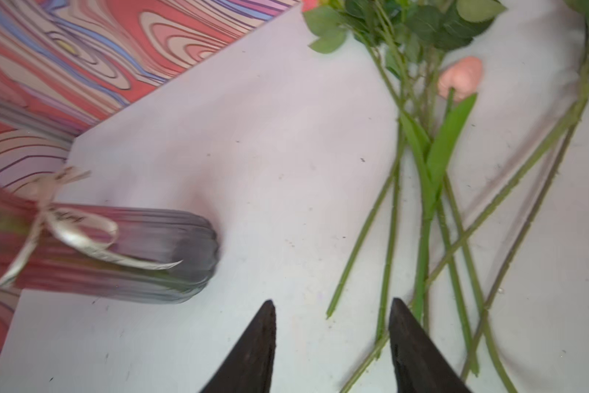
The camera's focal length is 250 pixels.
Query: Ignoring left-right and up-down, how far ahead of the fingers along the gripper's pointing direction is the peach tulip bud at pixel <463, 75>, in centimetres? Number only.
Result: 18.2
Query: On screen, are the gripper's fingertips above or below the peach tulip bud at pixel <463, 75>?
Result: below
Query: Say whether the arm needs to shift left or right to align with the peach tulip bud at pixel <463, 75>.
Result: right
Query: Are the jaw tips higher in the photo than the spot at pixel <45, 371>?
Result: yes
